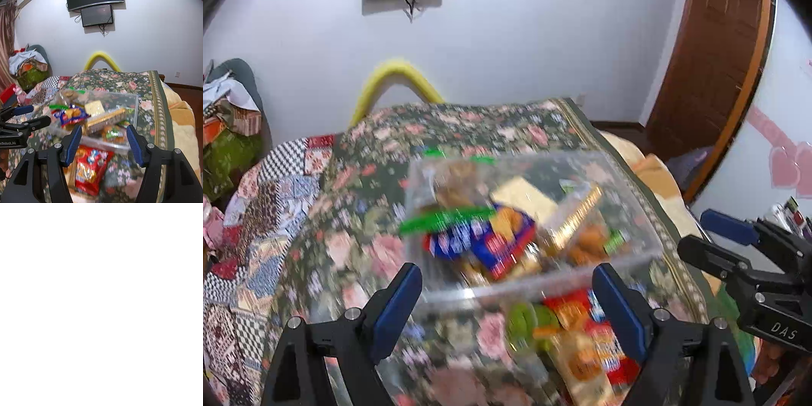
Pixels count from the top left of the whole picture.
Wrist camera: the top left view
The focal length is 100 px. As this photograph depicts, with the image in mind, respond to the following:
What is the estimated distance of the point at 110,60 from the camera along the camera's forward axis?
4.215ft

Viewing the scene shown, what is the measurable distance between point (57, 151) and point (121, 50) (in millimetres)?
1366

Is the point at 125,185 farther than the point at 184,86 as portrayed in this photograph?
No

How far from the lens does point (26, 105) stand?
75.3 centimetres

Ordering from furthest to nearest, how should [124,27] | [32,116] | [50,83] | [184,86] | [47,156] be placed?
[184,86]
[124,27]
[50,83]
[32,116]
[47,156]

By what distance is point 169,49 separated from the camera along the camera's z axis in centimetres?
97.1

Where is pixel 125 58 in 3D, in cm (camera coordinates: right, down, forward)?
(33.5, -60.2, 124.2)

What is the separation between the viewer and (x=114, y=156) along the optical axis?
211 millimetres

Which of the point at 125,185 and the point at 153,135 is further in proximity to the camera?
the point at 153,135

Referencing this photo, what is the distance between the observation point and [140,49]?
1.10 metres

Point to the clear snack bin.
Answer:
(121,146)

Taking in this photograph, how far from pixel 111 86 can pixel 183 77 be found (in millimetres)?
1573

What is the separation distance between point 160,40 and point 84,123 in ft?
4.59

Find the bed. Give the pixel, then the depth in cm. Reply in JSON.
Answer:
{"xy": [146, 87], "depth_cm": 42.6}

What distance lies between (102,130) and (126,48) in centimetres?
124.4

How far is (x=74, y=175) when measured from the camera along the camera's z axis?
0.15 meters

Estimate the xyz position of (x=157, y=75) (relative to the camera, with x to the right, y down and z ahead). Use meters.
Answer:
(0.323, -0.153, 0.476)

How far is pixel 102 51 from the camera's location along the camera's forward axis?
1225 millimetres

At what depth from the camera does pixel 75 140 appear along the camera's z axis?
0.277 ft
